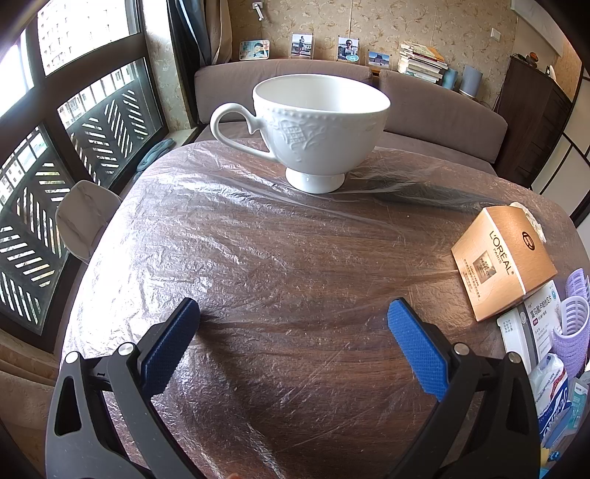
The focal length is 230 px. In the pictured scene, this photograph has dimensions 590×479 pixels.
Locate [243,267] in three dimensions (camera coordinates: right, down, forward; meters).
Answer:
(-0.029, 0.015, 0.129)

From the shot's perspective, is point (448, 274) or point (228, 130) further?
point (228, 130)

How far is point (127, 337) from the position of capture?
0.099 metres

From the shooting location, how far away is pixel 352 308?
0.115m

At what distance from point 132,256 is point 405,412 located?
19.5cm

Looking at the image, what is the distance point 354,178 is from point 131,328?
0.193 meters

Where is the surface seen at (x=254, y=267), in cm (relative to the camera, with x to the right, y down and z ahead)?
(-2.2, 1.5, 12.9)

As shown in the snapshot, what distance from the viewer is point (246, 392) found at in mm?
89

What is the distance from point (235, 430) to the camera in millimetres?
77

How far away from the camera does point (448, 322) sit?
0.348 ft

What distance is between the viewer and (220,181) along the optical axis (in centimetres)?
17.1

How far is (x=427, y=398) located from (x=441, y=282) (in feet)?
0.241

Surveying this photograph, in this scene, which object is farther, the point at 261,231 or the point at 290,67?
the point at 290,67

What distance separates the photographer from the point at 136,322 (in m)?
0.105

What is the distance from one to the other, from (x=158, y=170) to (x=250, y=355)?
0.190 meters

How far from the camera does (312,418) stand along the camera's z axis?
82 millimetres

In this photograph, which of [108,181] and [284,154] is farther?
[108,181]

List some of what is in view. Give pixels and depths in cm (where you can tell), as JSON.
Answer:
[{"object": "tan carton", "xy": [505, 258]}, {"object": "white cup", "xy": [317, 125], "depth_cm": 9.9}]
